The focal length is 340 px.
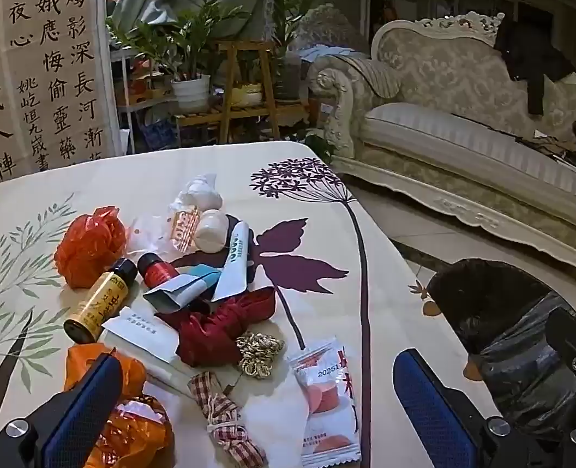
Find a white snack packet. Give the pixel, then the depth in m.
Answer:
(326,405), 0.143 m

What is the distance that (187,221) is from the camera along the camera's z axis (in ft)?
0.861

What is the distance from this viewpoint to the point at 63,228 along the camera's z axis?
11.37 inches

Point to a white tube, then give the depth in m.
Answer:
(236, 261), 0.223 m

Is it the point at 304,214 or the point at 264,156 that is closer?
the point at 304,214

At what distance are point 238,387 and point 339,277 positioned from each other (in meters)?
0.114

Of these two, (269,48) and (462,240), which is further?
(462,240)

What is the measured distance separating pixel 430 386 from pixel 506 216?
1.602 m

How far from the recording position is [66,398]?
68 mm

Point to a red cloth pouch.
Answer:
[222, 329]

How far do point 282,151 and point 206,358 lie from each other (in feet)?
1.156

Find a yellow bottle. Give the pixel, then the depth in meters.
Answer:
(100, 304), 0.183 meters

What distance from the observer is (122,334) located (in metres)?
0.174

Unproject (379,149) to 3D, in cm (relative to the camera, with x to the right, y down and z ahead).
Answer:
(45.3, -41.8, 157.5)

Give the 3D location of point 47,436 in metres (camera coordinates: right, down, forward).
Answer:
(-0.055, 0.046, 0.052)

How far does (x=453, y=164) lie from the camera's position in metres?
1.362

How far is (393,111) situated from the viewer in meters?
1.494

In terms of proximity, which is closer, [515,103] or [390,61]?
[515,103]

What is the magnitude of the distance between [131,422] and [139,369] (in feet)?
0.101

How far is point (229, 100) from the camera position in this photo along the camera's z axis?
118.2cm

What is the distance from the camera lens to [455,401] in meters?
0.073

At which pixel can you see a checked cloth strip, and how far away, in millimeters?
[228,421], 136 millimeters
